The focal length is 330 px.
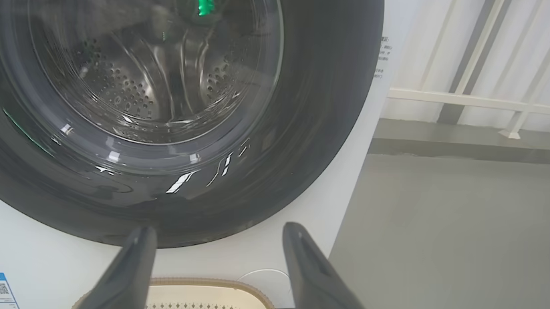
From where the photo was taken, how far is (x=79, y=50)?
0.367m

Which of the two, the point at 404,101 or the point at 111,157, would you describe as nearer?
the point at 111,157

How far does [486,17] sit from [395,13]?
4.465ft

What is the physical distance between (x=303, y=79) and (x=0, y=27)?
32.4 cm

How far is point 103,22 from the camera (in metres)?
0.361

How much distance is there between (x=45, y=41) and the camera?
0.347 meters

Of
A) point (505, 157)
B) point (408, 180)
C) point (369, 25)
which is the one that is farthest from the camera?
point (505, 157)

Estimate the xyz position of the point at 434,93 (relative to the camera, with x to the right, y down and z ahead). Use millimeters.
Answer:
(695, -262, 1588)

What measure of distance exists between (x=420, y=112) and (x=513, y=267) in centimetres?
99.6

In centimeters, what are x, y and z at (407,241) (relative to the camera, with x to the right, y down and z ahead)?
(35.9, 24.1, 92.0)

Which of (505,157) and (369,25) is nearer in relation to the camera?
(369,25)

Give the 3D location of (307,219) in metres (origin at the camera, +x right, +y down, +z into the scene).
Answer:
(0.050, 0.101, 0.509)

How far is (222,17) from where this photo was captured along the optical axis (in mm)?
382

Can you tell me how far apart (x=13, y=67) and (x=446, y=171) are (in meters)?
1.451

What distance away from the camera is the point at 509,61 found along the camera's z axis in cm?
156.6

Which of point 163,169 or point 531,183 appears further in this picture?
point 531,183

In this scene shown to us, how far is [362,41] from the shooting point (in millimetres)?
363

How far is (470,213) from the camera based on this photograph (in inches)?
44.44

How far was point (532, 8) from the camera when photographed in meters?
1.488

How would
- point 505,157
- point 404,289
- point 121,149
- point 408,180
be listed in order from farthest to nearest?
point 505,157 → point 408,180 → point 404,289 → point 121,149

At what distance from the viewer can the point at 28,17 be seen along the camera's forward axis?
1.073 ft

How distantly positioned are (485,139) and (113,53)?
1710mm

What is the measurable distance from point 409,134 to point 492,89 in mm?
462
